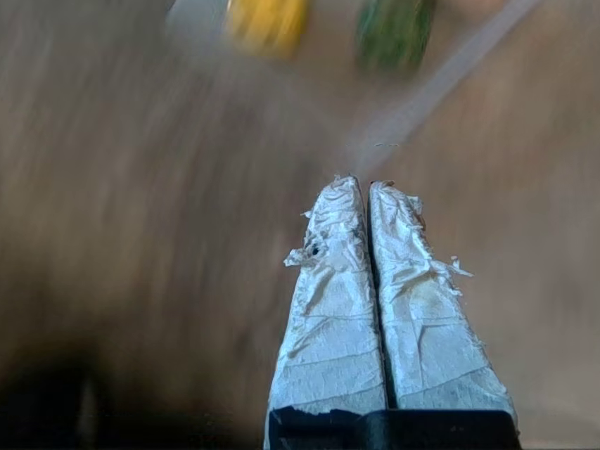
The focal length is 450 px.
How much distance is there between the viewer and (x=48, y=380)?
564 millimetres

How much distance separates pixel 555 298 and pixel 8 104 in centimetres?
58.3

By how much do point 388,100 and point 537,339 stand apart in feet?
1.029

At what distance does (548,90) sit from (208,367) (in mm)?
463

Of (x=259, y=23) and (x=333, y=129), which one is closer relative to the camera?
(x=259, y=23)

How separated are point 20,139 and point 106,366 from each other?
10.87 inches

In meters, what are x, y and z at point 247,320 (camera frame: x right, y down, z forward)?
(-0.058, 0.107, 0.509)

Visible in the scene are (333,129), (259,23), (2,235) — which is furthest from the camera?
(2,235)

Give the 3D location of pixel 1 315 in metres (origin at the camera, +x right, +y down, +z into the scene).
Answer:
(-0.344, 0.104, 0.537)

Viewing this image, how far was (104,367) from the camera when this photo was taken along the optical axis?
0.554 metres

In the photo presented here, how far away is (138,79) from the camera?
0.420 m

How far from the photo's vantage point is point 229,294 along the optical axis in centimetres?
49.8

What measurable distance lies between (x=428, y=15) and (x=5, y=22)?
37.3 cm

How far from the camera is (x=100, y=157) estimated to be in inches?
17.81

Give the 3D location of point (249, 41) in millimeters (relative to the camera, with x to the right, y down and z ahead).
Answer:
(-44, -162, 398)

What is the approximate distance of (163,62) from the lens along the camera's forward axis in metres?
0.412

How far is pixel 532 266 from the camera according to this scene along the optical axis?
455mm

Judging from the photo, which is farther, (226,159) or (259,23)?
(226,159)

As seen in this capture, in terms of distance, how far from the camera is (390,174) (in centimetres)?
43.1

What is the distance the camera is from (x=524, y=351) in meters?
0.494

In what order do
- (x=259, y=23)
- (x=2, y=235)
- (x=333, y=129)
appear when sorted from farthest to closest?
(x=2, y=235)
(x=333, y=129)
(x=259, y=23)
